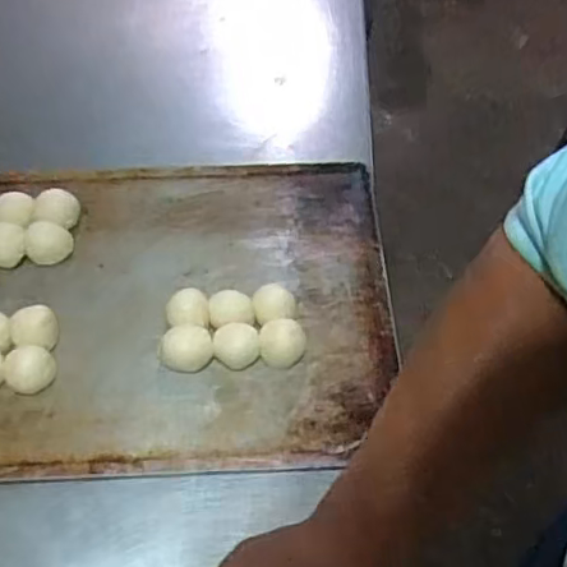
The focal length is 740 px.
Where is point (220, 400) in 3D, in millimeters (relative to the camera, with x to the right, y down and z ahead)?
(-53, 99, 613)

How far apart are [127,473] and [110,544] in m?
0.056

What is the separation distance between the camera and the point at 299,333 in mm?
616

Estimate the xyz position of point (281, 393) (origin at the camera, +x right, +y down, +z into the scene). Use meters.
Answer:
(-0.002, 0.094, 0.617)

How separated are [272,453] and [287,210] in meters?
0.263

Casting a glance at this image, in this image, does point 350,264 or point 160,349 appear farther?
point 350,264

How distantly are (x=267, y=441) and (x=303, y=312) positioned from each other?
0.131m

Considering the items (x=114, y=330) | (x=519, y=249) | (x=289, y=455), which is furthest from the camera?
(x=114, y=330)

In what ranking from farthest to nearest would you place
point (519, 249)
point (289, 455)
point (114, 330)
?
point (114, 330)
point (289, 455)
point (519, 249)

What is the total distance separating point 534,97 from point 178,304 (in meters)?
1.509

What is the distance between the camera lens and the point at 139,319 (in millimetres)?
659

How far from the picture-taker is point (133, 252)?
2.307 ft

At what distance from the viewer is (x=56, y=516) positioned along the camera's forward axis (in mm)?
552

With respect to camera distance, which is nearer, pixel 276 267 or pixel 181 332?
pixel 181 332

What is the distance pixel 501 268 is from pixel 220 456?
0.275 metres

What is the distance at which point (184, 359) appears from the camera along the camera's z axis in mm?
623

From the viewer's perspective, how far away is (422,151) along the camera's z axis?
2008 mm

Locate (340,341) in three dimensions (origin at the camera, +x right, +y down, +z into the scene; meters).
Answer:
(0.050, 0.053, 0.648)

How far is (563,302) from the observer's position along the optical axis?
414mm

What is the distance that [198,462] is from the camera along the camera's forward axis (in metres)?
0.578

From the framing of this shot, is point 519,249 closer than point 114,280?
Yes

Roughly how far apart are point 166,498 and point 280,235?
281mm

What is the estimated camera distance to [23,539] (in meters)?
0.542
